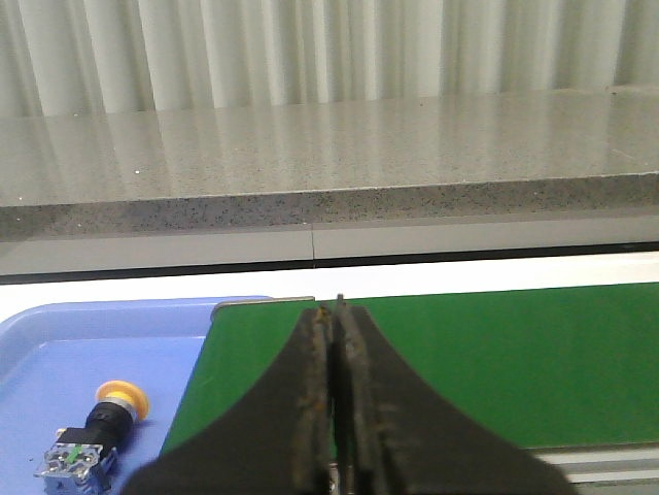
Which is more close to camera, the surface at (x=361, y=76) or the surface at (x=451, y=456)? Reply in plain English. Between the surface at (x=361, y=76) and the surface at (x=451, y=456), the one that comes first in depth is the surface at (x=451, y=456).
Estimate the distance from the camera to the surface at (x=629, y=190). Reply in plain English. The surface at (x=629, y=190) sits 55.0 cm from the camera.
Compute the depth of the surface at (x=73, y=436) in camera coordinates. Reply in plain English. The surface at (x=73, y=436) has a depth from the camera of 32.5 cm.
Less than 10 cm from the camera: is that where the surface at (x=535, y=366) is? no
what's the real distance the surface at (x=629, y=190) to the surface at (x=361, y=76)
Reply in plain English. The direct distance between the surface at (x=629, y=190) and the surface at (x=361, y=76) works out to 61.1 cm.
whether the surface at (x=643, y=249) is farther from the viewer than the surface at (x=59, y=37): no
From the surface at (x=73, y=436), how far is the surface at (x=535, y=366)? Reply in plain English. Between the surface at (x=73, y=436) and the surface at (x=535, y=366), the distance is 29.2 cm.
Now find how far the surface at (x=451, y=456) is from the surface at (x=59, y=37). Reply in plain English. The surface at (x=451, y=456) lies at a distance from the surface at (x=59, y=37) of about 118.3 cm.
